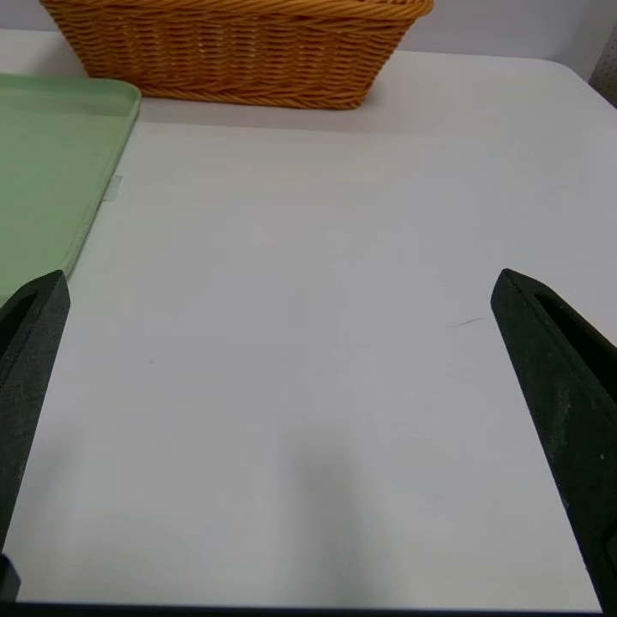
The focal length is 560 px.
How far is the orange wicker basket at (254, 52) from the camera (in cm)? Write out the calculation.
Real size ≈ 23.6 cm
Edge pixels: (77, 54), (390, 54)
Size in pixels = 390 − 77 = 313 px
Depth = focal length × real size ÷ size in pixels = 560 × 23.6 ÷ 313 = 42.2 cm
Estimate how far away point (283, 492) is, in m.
0.197
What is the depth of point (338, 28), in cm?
38.3
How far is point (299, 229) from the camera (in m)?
0.317
